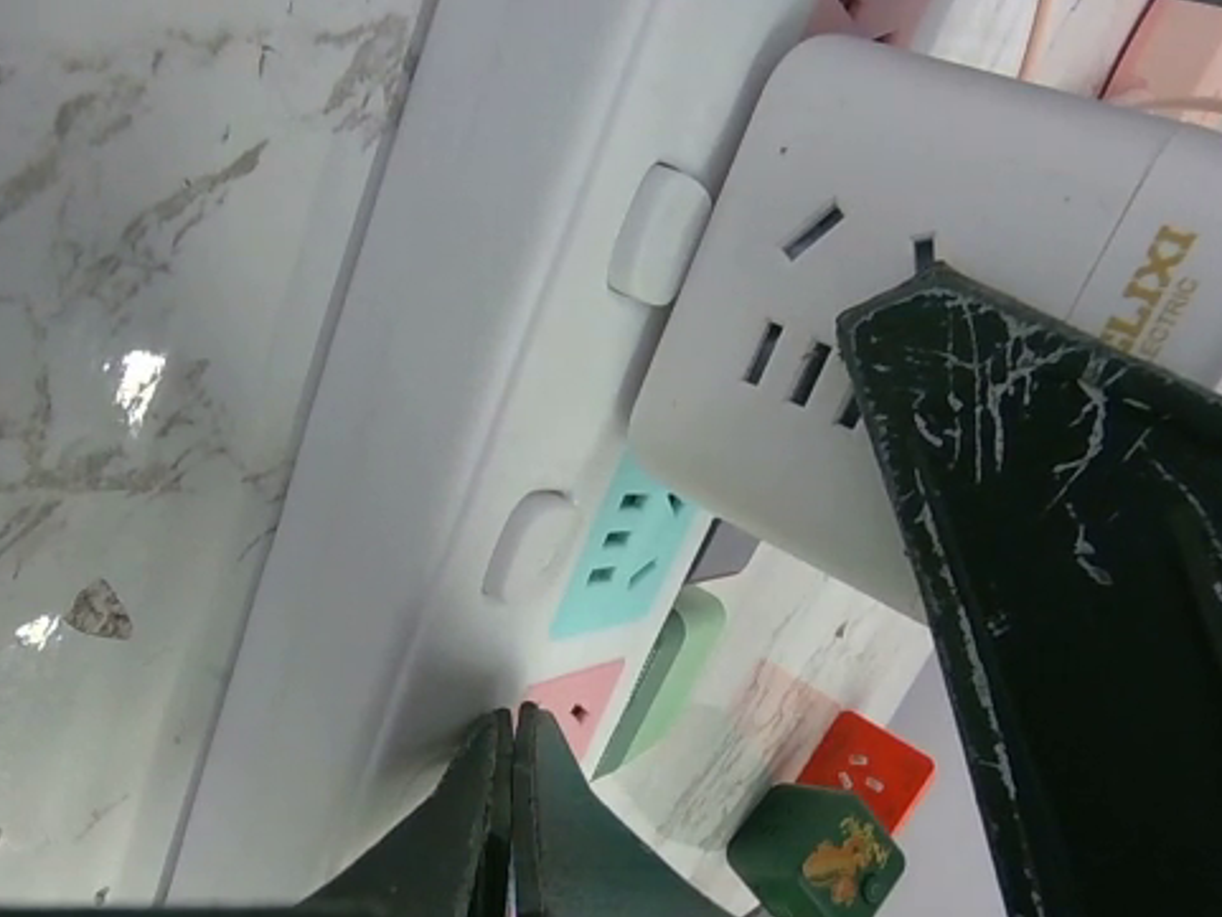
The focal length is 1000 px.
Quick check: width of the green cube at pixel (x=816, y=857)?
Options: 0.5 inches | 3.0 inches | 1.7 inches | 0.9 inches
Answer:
3.0 inches
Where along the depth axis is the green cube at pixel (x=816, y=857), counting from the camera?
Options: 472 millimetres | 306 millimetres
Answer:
472 millimetres
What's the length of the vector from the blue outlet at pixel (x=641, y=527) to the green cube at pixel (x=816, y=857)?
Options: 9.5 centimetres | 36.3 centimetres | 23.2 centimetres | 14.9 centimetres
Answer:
36.3 centimetres
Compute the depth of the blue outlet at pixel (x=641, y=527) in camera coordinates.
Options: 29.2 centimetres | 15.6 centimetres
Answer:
15.6 centimetres
